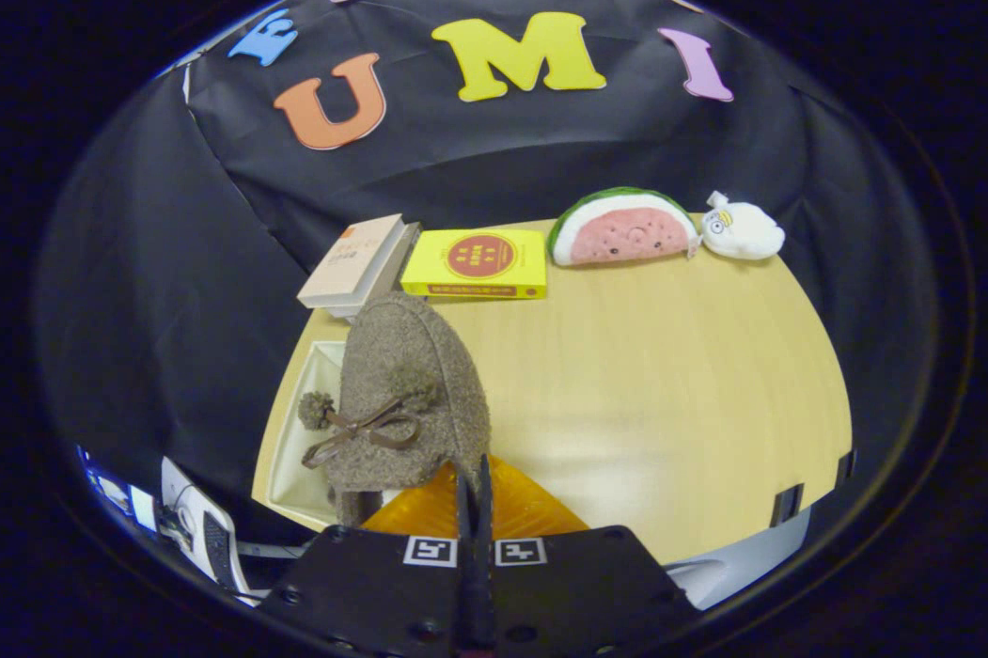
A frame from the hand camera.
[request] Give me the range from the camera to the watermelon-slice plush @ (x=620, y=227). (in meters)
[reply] Estimated at 0.48 m.
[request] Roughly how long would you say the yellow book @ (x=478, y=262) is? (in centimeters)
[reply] My estimate is 26 cm.
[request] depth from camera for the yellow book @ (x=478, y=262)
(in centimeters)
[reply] 56 cm or so.
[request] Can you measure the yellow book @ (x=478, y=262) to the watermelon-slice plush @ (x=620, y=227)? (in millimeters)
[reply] The distance is about 276 mm.
